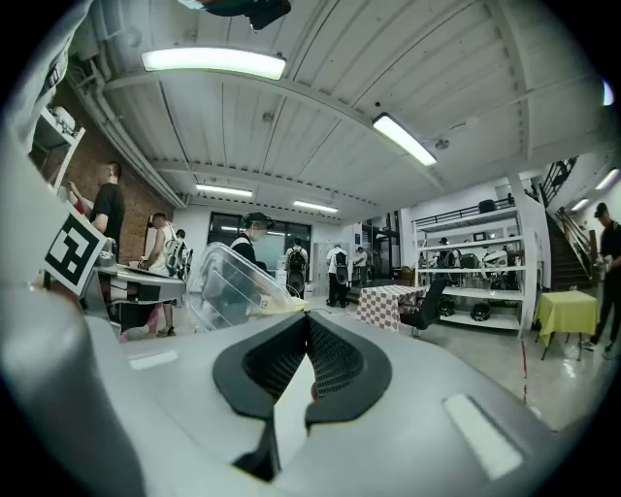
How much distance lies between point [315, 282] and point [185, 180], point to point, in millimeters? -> 4905 millimeters
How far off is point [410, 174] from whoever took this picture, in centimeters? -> 249.4 centimeters
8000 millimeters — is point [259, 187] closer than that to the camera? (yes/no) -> Yes
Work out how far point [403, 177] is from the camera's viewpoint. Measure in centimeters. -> 264.3 centimeters
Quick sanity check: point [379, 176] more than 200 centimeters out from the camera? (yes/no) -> Yes
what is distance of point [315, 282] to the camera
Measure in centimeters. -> 494.9 centimeters
